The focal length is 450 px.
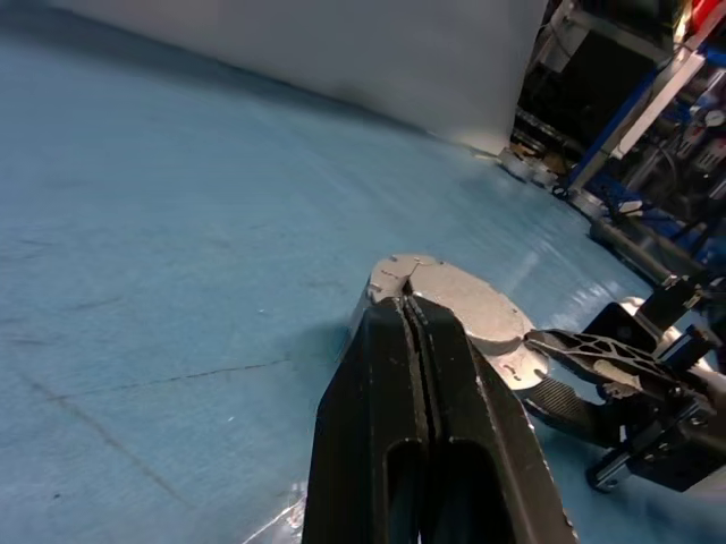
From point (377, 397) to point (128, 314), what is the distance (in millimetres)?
156

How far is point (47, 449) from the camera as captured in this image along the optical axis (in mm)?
131

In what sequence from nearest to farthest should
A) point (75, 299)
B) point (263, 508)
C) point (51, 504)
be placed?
point (51, 504) → point (263, 508) → point (75, 299)

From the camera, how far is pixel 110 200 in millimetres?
244

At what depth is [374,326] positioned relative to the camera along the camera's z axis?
81 millimetres

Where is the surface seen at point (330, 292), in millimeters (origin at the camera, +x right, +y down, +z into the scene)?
(-20, 10, 275)

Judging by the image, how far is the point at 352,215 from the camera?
0.394 m

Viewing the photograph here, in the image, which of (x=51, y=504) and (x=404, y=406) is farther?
(x=51, y=504)

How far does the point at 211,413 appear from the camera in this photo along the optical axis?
0.168 m

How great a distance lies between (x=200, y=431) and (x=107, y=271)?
3.55 inches

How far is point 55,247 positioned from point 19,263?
0.060ft

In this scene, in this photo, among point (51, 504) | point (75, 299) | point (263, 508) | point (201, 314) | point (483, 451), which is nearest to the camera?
point (483, 451)

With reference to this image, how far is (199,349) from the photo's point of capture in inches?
7.45

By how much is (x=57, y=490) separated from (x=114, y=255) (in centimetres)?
11.6

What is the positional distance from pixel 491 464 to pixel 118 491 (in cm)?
12.3

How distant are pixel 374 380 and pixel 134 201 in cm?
23.6

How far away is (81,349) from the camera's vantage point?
162 mm

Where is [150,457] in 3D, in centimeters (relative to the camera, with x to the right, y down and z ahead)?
(-6.9, 5.9, 14.4)

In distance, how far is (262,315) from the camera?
0.746 ft

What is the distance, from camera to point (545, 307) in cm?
44.3

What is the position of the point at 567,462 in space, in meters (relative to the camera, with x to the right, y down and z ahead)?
(0.115, 0.105, 0.248)

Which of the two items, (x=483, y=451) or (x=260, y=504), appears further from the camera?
(x=260, y=504)

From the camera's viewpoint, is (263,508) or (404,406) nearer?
(404,406)
